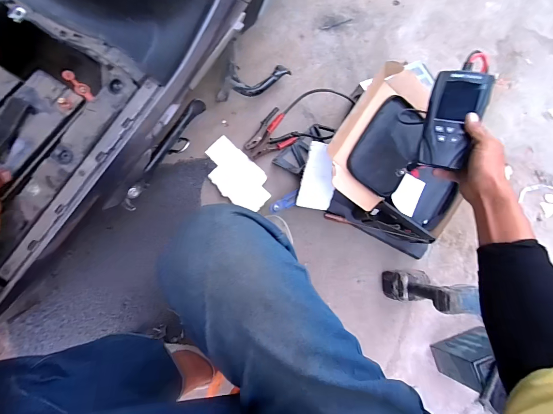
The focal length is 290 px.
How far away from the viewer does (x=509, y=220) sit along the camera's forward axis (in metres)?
0.39

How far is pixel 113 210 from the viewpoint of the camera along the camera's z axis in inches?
27.80

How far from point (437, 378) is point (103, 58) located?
104.3cm

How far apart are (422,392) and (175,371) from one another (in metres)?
0.67

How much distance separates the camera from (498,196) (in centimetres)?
40.4

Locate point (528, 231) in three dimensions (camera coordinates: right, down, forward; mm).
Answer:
(334, 32, 379)

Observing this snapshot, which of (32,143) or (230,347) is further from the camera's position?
(32,143)

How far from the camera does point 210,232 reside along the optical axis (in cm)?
28.6

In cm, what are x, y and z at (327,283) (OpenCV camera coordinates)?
(14.0, 21.0, 78.2)

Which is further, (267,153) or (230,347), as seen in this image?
(267,153)

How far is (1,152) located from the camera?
0.38 m

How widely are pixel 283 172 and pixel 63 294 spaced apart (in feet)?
1.98

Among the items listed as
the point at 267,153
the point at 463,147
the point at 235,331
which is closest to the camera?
the point at 235,331

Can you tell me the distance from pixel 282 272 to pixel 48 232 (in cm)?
33.7

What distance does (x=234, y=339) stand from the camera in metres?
0.29

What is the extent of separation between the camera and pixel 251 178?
0.77 meters

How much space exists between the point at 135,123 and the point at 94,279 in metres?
0.45

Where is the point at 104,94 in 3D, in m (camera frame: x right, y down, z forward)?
(-0.237, -0.155, 0.395)

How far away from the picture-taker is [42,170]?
383mm

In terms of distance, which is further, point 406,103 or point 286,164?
point 286,164

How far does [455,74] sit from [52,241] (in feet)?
2.20

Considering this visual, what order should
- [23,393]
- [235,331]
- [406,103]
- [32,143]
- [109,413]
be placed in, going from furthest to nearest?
[406,103], [32,143], [109,413], [23,393], [235,331]

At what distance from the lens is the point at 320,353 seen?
31.2 cm
